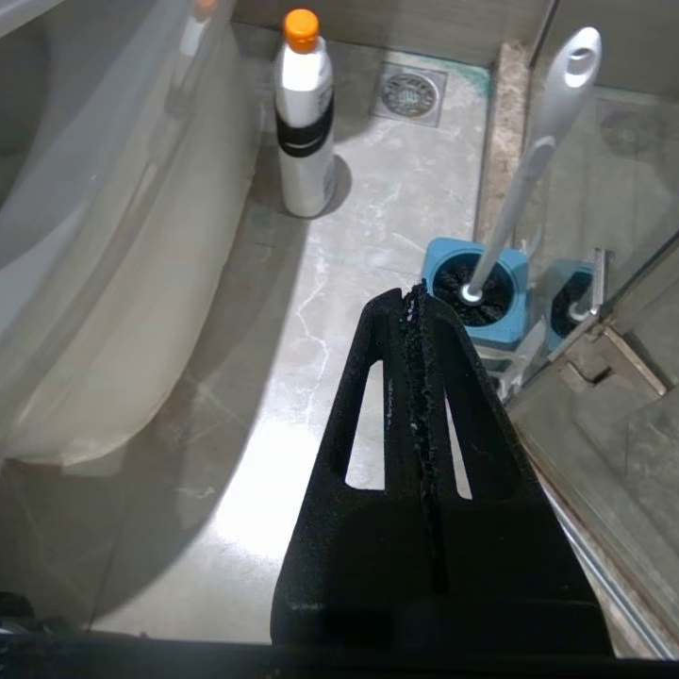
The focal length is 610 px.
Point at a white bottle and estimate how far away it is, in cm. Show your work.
Location: (306, 113)
Edge pixels: (276, 113), (334, 112)
Size in the image = sqrt((334 - 276)^2 + (113 - 112)^2) = 58 px
Actual size ≈ 5.3 cm
Depth = focal length * actual size / size in the image = 610 * 5.3 / 58 = 55.7 cm
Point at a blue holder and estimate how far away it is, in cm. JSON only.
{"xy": [482, 293], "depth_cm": 51.0}
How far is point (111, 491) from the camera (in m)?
0.583
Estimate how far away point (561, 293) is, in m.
0.427
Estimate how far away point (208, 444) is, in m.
0.600
